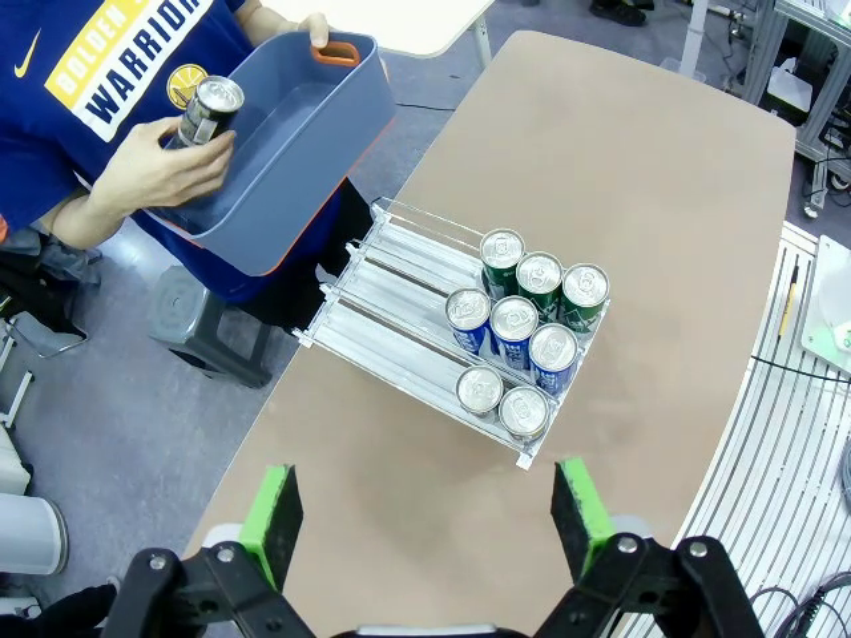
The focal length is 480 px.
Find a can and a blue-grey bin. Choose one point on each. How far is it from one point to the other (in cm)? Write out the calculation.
Can: at (512, 315), depth ≈ 50.4 cm
Blue-grey bin: at (267, 189), depth ≈ 44.3 cm
Difference in the image plane ≈ 27.8 cm
Depth difference = 50.4 - 44.3 = 6.1 cm
Straight-line distance = √(difference in the image plane² + depth difference²) = √(27.8² + 6.1²) = 28.5 cm
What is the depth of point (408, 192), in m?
0.759
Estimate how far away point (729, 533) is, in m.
0.594
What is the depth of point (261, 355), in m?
1.722
